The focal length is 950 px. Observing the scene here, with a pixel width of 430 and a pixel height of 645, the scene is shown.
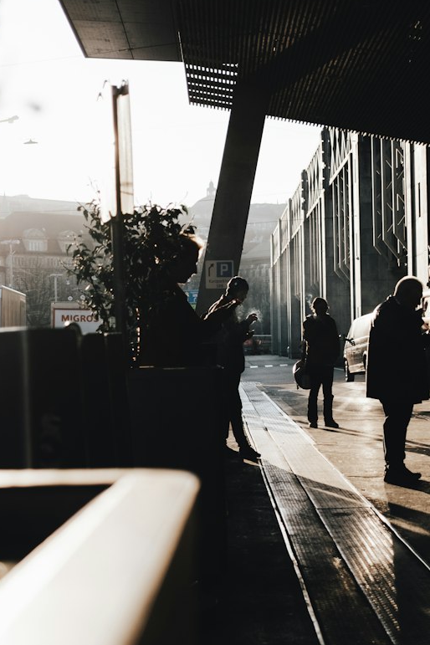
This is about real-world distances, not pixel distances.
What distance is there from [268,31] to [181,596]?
50.7ft

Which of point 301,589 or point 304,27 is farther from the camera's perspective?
point 304,27

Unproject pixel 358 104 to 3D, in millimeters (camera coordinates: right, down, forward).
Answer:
(2953, -4479, 19683)

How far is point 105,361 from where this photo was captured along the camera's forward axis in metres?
3.63

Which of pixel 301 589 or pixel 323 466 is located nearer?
pixel 301 589

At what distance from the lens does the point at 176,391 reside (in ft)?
15.9

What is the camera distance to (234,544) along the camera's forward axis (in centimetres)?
605

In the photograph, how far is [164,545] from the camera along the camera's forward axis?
113cm

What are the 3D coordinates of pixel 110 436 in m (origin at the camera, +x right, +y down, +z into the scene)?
(-0.38, 0.41, 3.42)

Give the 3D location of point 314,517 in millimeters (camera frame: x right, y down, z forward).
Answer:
(724, 1425, 6939)

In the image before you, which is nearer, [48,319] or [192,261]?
[192,261]

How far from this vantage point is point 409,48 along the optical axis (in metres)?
16.4

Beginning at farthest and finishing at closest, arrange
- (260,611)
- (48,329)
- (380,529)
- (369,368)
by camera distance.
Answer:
(369,368)
(380,529)
(260,611)
(48,329)

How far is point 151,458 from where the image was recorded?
481 cm

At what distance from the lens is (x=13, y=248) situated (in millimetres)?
73680

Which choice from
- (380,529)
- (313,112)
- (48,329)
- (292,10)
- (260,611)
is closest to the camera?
(48,329)

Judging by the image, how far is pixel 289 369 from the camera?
42230 millimetres

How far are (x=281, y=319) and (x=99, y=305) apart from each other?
211ft

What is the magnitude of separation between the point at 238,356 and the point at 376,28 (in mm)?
7756

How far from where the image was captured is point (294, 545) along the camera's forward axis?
236 inches

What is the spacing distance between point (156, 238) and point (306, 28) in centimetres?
803

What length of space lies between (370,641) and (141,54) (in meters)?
15.7

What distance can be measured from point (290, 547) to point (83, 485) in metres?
4.54
